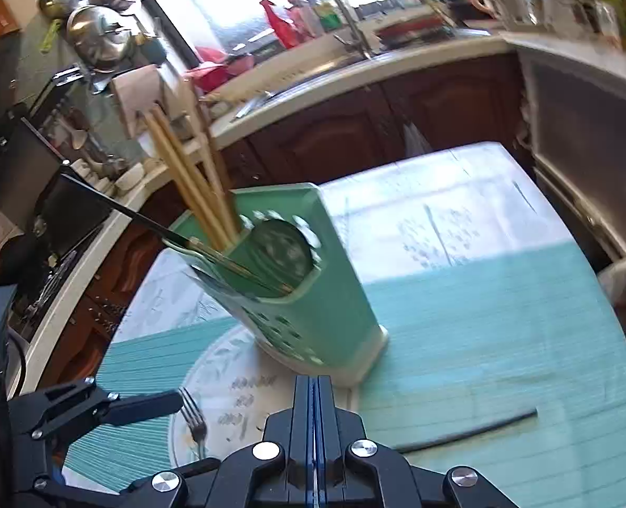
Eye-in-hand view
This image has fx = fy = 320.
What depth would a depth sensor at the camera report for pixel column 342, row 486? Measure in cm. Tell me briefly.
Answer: Estimated at 6.4 centimetres.
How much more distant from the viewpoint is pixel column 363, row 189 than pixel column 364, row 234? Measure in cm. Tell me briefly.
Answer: Approximately 8.9 centimetres.
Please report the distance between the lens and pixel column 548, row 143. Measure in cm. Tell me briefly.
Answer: Depth: 65.3 centimetres.
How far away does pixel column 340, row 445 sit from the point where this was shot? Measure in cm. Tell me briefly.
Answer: That's 8.0 centimetres.
